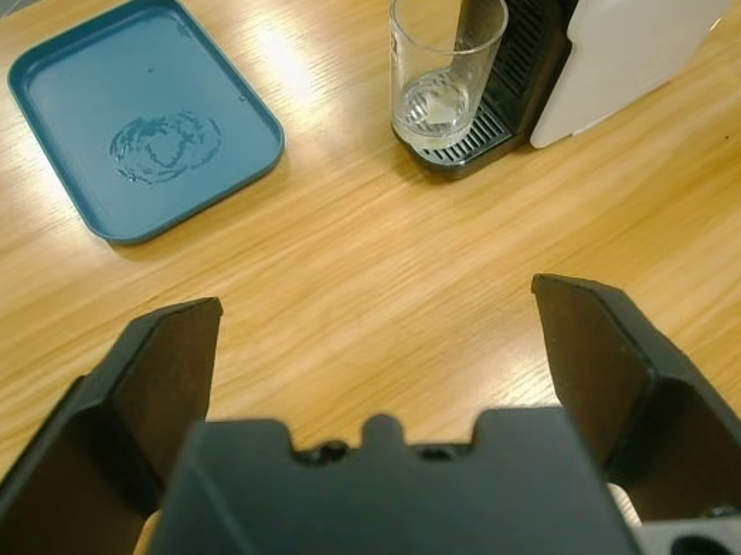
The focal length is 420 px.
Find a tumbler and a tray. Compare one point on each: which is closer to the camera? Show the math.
Tumbler: at (447, 55), depth ≈ 24.9 cm
Tray: at (143, 112), depth ≈ 36.3 cm
Comparison: 24.9 < 36.3
Answer: tumbler
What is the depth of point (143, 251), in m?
0.325
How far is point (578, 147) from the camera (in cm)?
36.0
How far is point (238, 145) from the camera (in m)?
0.354
